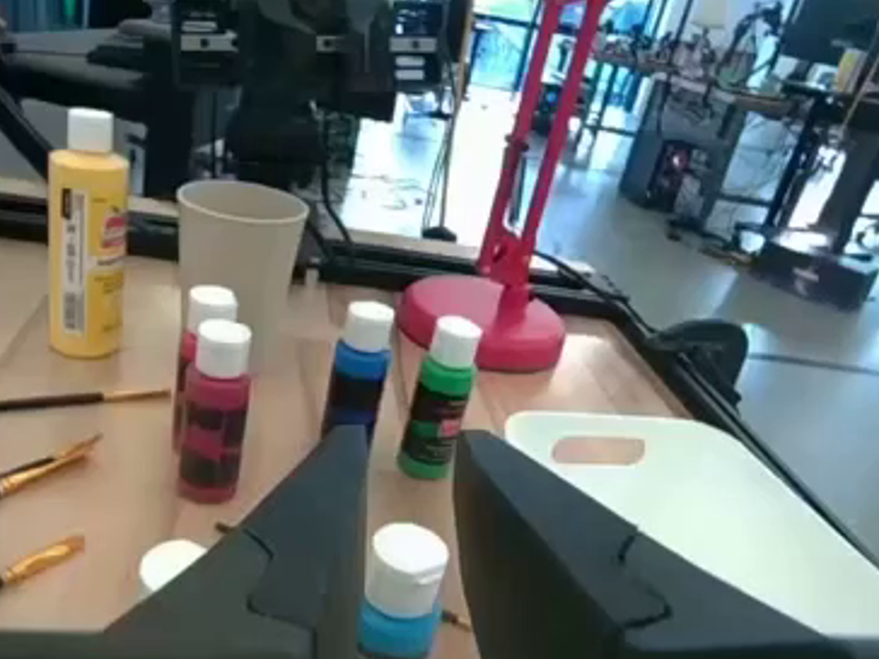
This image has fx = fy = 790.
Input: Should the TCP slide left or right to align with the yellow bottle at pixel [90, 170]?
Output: Left
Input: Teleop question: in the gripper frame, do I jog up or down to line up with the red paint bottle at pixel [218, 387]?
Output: Down
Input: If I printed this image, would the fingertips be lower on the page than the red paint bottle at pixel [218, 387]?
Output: Yes
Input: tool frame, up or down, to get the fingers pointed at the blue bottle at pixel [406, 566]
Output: Down
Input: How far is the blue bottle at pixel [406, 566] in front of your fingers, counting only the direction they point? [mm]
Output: 128 mm
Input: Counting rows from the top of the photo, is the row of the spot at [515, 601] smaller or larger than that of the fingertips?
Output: Larger
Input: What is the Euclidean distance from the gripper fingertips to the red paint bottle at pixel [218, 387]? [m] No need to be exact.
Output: 0.30 m
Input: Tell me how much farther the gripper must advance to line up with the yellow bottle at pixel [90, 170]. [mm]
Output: 398 mm
